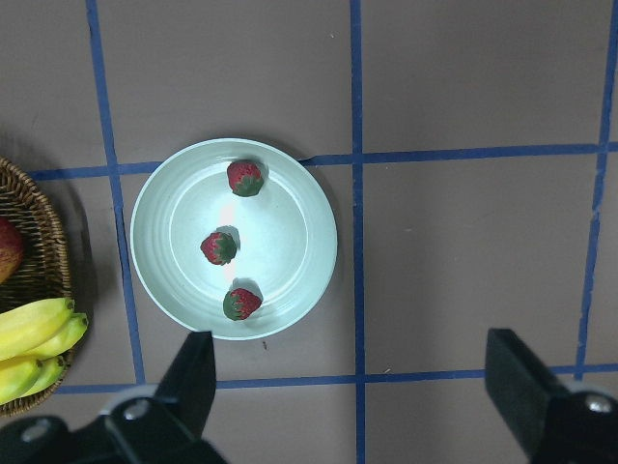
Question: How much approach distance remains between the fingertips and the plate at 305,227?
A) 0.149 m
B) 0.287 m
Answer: B

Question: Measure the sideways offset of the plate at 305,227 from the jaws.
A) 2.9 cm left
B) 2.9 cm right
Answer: A

